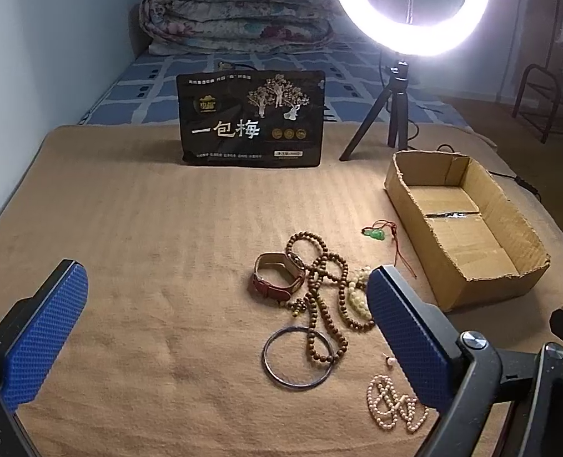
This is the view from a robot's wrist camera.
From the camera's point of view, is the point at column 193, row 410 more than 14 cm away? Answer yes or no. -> yes
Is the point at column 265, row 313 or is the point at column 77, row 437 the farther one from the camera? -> point at column 265, row 313
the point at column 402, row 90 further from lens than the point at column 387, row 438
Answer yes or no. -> yes
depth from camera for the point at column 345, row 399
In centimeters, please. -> 30.1
